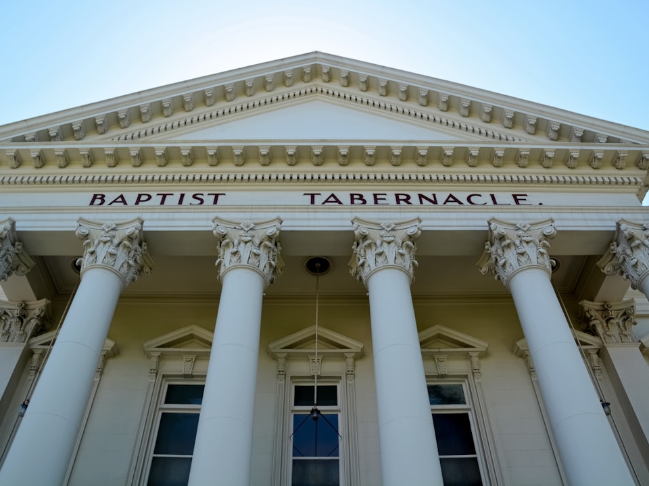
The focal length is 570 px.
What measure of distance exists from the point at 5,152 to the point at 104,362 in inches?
238

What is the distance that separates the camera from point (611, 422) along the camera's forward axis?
14110 millimetres

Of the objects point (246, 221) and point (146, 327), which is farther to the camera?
point (146, 327)

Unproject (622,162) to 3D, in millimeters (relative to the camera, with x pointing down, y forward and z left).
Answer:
(-2066, 14561, -7616)

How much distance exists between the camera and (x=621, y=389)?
48.0 feet

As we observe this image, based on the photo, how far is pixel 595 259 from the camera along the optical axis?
15708mm

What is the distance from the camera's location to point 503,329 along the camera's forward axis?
53.4 feet

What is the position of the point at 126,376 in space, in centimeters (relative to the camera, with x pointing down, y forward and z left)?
(358, 1510, 532)

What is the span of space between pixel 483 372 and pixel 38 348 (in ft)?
39.8

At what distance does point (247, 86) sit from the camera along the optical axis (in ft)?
53.9

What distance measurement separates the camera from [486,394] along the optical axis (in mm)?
14739

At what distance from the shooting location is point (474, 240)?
44.7 feet

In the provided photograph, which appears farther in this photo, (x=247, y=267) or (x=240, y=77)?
(x=240, y=77)

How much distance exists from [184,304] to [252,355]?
6592 mm

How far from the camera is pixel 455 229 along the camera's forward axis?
13397 mm

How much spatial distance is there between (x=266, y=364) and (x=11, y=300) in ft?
25.0

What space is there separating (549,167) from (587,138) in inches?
53.3

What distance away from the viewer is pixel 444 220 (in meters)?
13.5

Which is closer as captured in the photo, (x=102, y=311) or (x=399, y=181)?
(x=102, y=311)

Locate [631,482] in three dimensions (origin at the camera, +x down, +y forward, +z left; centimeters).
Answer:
(388, 919, -496)

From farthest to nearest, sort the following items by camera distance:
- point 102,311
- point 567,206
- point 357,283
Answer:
point 357,283
point 567,206
point 102,311

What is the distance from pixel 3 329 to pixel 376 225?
10.8m

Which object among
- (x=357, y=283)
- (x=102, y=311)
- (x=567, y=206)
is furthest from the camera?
(x=357, y=283)
